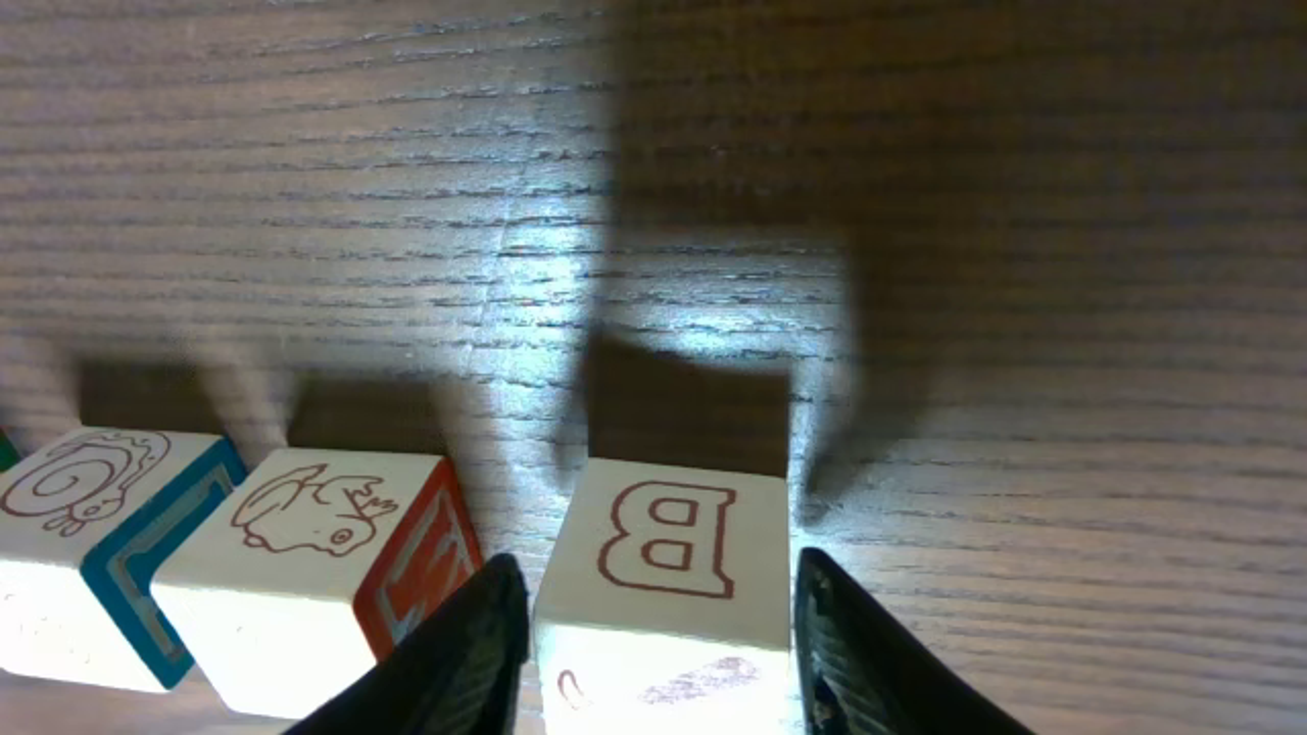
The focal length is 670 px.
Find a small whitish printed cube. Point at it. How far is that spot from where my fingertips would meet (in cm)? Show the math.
Where the fingertips would meet: at (646, 608), depth ≈ 9.5 cm
Small whitish printed cube: at (107, 499), depth ≈ 9.8 cm
Ahead = object depth - fingertip depth = 9.8 - 9.5 = 0.3 cm
Right of the fingertips ≈ -8.1 cm
Down from the fingertips ≈ -1.5 cm
Total distance = √(ahead² + right² + down²) = √(0.3² + (-8.1)² + (-1.5)²) = 8.2 cm
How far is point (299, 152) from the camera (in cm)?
8.2
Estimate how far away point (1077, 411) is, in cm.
8.4
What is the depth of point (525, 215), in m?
0.082
